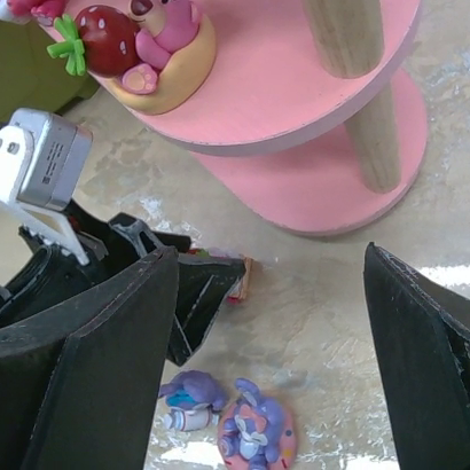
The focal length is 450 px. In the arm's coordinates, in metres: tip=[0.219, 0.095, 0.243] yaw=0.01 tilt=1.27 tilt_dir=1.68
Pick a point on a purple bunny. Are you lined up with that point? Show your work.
Purple bunny: at (255, 429)
Spot straight below the gripper: (363, 329)
Offset right in the image ~ -0.073 m
Offset up in the image ~ -0.069 m
Image right, in the arm's axes = (cos(yaw), sin(yaw)) = (cos(0.01), sin(0.01)) = (1.000, 0.010)
Image up, in the arm's axes = (-sin(yaw), cos(yaw)) = (-0.010, 1.000)
Move = offset right * image right + offset up * image up = -0.073 * (1.000, 0.010) + (-0.069) * (-0.010, 1.000) = (-0.072, -0.070) m
Target = tip + move = (0.219, 0.095) + (-0.072, -0.070) = (0.147, 0.025) m
Distance to move = sqrt((-0.072)**2 + (-0.070)**2) = 0.100 m
Lined up (within 0.02 m)? 0.100 >= 0.02, so no
